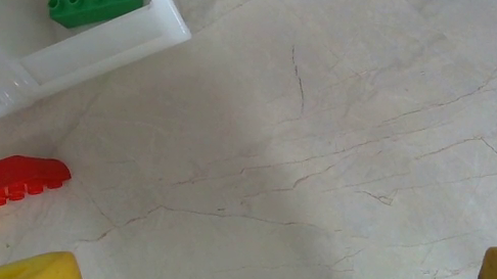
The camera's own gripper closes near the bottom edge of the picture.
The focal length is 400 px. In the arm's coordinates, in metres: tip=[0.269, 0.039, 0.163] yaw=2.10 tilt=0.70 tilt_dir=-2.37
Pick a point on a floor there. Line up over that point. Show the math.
Floor there: pixel (299, 181)
Going straight down, the gripper lands at: (329, 233)
Offset right in the image ≈ -0.016 m
Offset up in the image ≈ 0.032 m
Image right, in the arm's axes = (cos(yaw), sin(yaw)) = (cos(2.10), sin(2.10)) = (-0.505, 0.863)
Image up, in the arm's axes = (-sin(yaw), cos(yaw)) = (-0.863, -0.505)
Move = offset right × image right + offset up × image up = -0.016 × (-0.505, 0.863) + 0.032 × (-0.863, -0.505) = (-0.020, -0.030) m
Goal = tip + move = (0.269, 0.039) + (-0.020, -0.030) = (0.249, 0.009) m
Length of the move = √((-0.020)² + (-0.030)²) = 0.036 m
Lined up already (within 0.02 m)? 0.036 ≥ 0.02, so no
